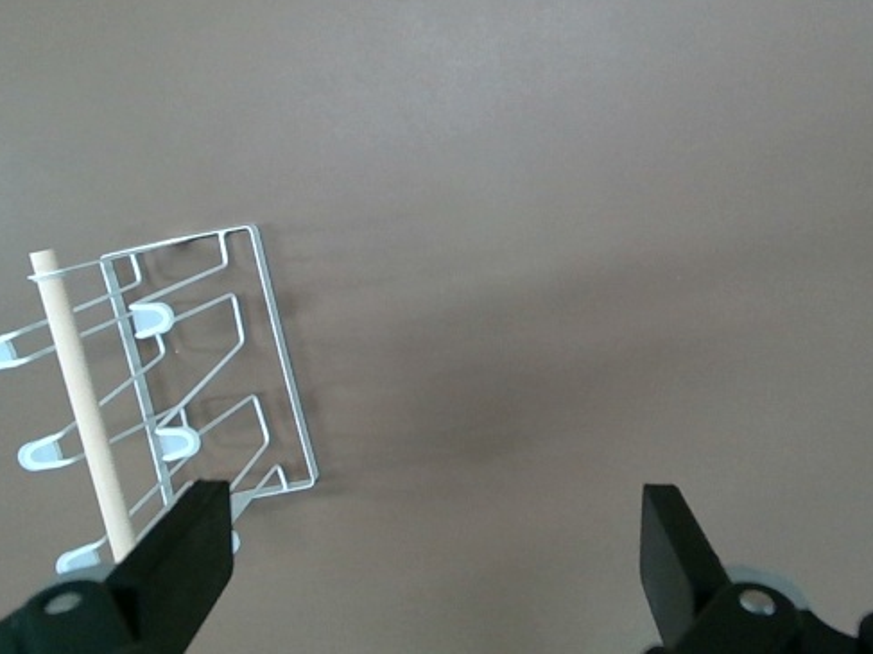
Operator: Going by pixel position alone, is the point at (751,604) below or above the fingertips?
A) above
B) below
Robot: B
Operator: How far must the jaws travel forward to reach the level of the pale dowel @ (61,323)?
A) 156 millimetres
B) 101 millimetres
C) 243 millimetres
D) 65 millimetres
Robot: C
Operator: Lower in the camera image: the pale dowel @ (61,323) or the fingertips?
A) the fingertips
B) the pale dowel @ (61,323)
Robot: A
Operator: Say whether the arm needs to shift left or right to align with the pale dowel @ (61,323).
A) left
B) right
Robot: A
